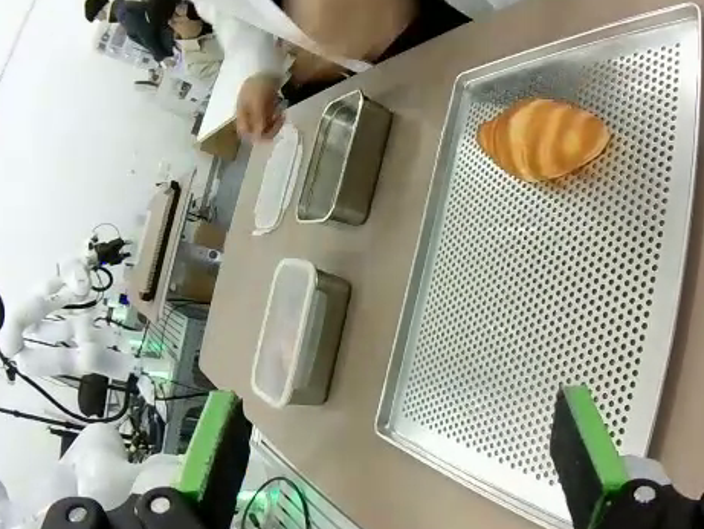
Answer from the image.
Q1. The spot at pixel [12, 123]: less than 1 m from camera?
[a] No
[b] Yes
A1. a

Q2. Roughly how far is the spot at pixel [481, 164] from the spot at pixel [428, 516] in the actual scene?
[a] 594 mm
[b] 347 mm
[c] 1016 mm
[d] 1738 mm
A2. b

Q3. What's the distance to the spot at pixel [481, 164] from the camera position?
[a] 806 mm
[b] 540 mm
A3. b

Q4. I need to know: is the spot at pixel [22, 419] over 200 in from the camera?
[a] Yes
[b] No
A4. b

